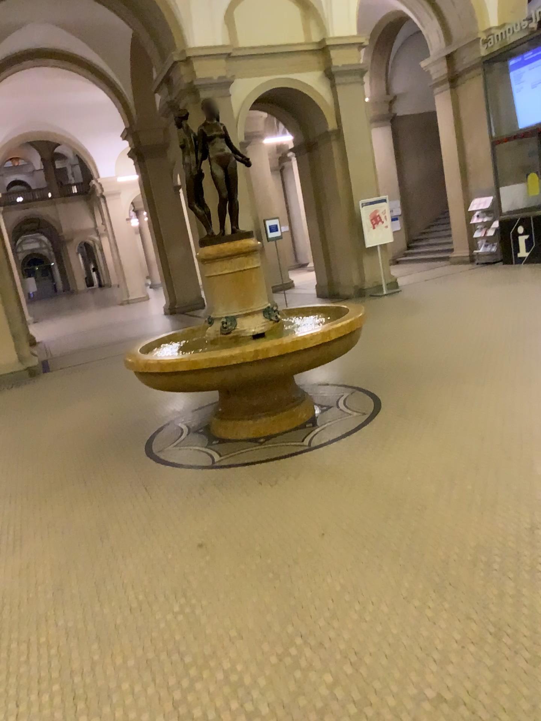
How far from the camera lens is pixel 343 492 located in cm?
337

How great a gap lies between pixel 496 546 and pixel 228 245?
113 inches

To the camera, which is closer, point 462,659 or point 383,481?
point 462,659

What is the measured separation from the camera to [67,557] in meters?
3.19

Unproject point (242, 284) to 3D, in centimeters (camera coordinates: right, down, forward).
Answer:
(-21, -52, 460)

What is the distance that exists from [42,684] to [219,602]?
28.6 inches

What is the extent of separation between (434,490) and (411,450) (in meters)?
0.60

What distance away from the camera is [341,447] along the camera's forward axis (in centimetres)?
407

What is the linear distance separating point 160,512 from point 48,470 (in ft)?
5.12

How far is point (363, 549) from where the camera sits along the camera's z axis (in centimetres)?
274

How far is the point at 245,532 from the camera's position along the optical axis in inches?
123

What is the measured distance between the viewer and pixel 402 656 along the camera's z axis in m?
2.04

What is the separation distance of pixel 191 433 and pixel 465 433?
211 centimetres

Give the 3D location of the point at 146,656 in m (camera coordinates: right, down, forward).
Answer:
(-0.47, 1.16, 2.28)

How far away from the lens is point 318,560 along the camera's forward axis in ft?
8.91

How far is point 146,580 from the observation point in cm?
281

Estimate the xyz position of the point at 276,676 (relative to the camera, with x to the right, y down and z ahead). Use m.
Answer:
(0.02, 1.12, 2.06)

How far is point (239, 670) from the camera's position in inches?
83.5

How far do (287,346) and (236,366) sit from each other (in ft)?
1.25
